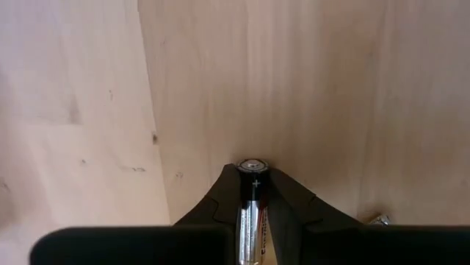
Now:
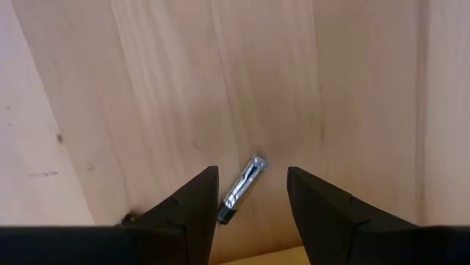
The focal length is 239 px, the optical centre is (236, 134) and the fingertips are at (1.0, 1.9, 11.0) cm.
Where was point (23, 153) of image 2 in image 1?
[114, 142]
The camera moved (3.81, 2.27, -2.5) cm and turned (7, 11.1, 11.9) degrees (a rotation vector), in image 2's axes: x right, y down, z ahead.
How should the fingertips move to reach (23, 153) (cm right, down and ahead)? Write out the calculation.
Match in image 1: (114, 142)
Lens distortion: small
Corrected for the turn = (114, 142) rotated by (-7, -11.1, -11.9) degrees = (54, 209)
Shift in y = 209 - 153 = 56 px
Pixels from centre = 209 - 134 = 75 px
Depth = (focal length · move down - pixels from centre · move ahead) / shift = (239 · 2.27 - 75 · (-2.5)) / 56 = (542.53 - (-187.5)) / 56 = 730.03 / 56 = 13.0 cm
Right of the camera ≈ -11.8 cm
Down from the camera ≈ 1.0 cm
From the fingertips = (right, down, depth) - fingertips = (-11.8, 1.0, 13.0) - (1.0, 1.9, 11.0) = (-12.8, -0.9, 2.0) cm
If I closed now, would that point be between the fingertips? no
